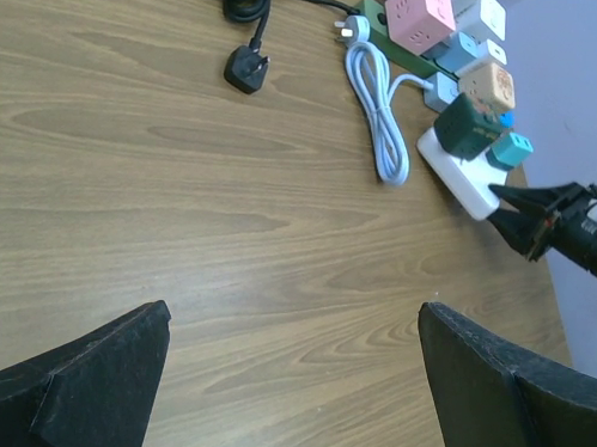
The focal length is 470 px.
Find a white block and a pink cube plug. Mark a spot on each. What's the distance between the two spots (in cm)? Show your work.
White block: at (469, 179), depth ~ 59.7 cm
Pink cube plug: at (419, 13), depth ~ 55.3 cm
Gap across the image ~ 20.5 cm
Depth gap = 59.7 - 55.3 = 4.4 cm
Total distance = sqrt(gap across the image**2 + depth gap**2) = sqrt(20.5**2 + 4.4**2) = 21.0 cm
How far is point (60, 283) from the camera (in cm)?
31.2
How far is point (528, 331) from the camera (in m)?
0.72
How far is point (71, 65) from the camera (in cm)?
34.9
